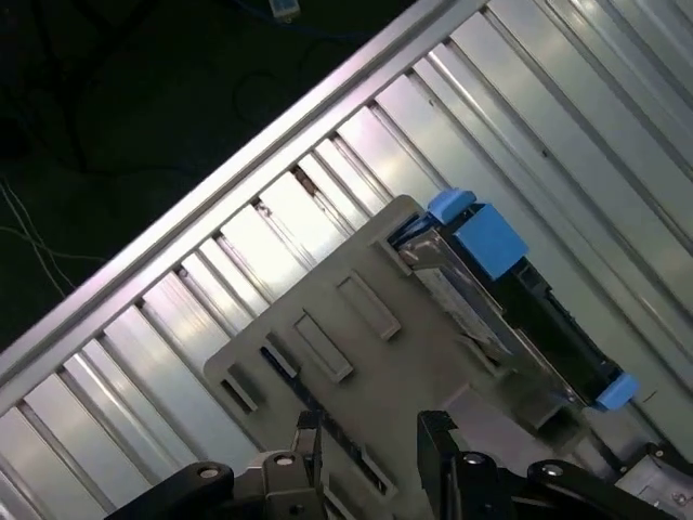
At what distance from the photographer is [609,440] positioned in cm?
33.4

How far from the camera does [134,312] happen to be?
0.333 metres

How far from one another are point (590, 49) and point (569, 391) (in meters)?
0.298

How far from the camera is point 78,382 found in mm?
331

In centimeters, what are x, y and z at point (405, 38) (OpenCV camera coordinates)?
(5.0, -18.3, 34.5)

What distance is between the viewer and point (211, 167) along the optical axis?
1163 mm

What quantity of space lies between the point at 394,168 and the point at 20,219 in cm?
122.7

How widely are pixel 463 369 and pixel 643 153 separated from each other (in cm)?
22.6

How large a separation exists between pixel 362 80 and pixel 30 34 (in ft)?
4.203

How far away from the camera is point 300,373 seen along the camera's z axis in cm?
32.5

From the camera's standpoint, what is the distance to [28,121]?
3.800 feet

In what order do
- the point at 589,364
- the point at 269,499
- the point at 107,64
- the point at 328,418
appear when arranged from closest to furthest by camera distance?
1. the point at 269,499
2. the point at 589,364
3. the point at 328,418
4. the point at 107,64

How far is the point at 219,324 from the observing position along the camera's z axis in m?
0.335

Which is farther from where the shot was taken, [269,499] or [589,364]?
[589,364]

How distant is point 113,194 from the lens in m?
1.157

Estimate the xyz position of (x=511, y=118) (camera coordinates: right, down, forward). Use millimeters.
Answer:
(135, -117, 343)

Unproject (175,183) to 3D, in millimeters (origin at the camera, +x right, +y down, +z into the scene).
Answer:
(-454, -220, 1159)

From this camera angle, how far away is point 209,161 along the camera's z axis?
1.162 meters

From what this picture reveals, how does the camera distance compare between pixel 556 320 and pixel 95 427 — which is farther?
pixel 95 427

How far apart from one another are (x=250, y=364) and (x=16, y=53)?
133.8 cm

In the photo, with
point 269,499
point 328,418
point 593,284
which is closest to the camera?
point 269,499

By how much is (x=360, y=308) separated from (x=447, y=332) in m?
0.069

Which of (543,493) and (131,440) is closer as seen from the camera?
(543,493)
